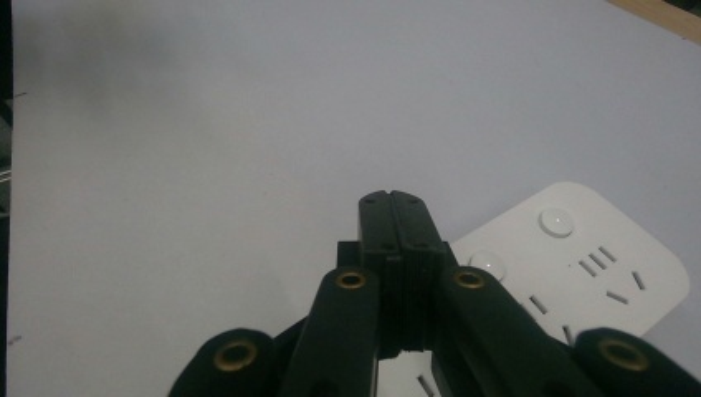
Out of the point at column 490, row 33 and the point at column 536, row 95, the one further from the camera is the point at column 490, row 33.
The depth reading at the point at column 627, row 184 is 21.5 cm.
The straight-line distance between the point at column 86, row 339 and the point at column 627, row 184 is 30.0 cm.
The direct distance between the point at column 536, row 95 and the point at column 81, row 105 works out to 32.8 cm.
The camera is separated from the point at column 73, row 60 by 28.4 cm.
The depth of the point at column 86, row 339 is 15.9 cm.
